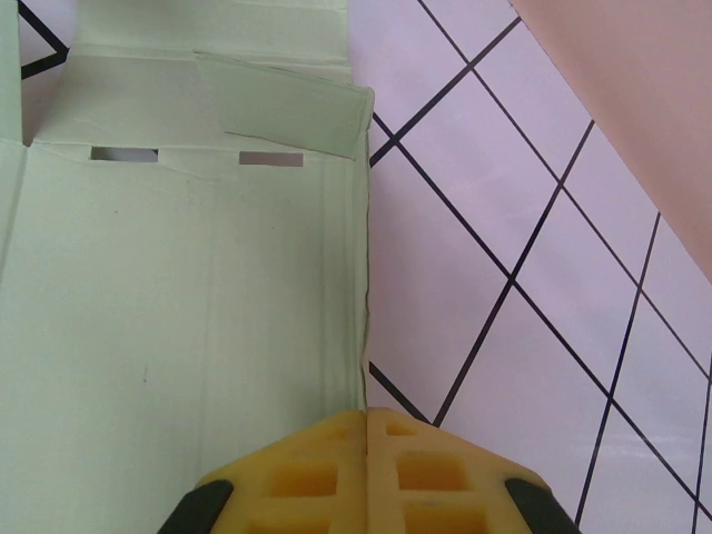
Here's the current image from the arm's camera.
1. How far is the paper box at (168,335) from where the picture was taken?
About 0.132 meters from the camera.
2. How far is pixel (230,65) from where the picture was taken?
About 0.146 meters from the camera.
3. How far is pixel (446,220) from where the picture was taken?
About 0.229 meters from the camera.
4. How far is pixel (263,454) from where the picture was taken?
About 0.072 meters from the camera.
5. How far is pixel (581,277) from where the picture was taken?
About 0.281 meters from the camera.
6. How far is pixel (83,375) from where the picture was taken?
About 0.121 meters from the camera.
